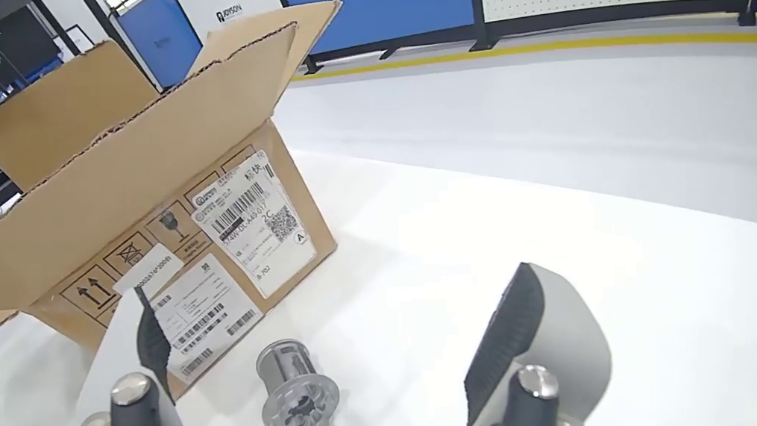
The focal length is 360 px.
Is the white shipping label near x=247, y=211 narrow enough for the fingers, given they open to 10 cm? Answer yes or no.
Answer: yes
Which way, up or down in the image, would the QR code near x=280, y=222 have to slide to end up at the box near x=203, y=154?
Answer: up
i want the box near x=203, y=154 where the white shipping label near x=247, y=211 is. how far left/right, up/down and forward/back in camera terms?
Answer: right 2 cm / down 4 cm / forward 5 cm
